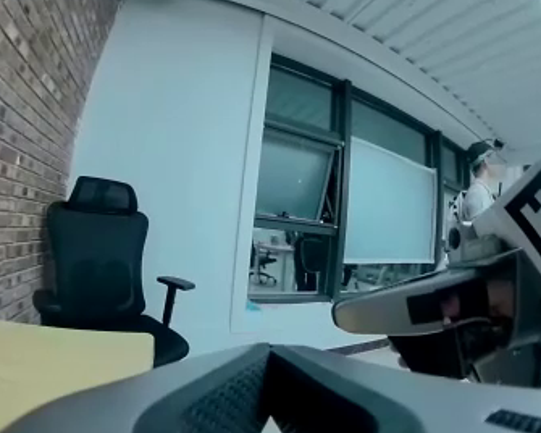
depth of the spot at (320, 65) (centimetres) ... 219
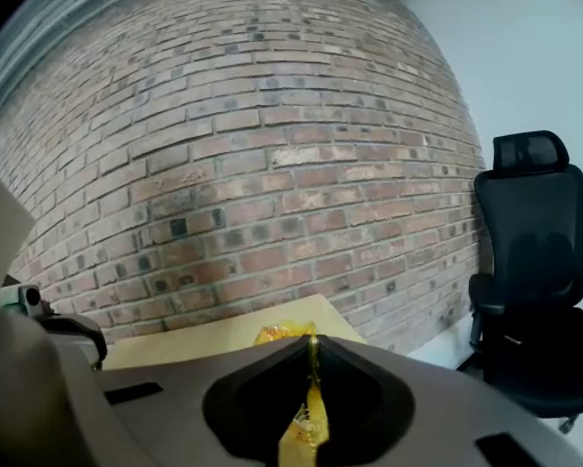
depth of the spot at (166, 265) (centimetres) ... 38
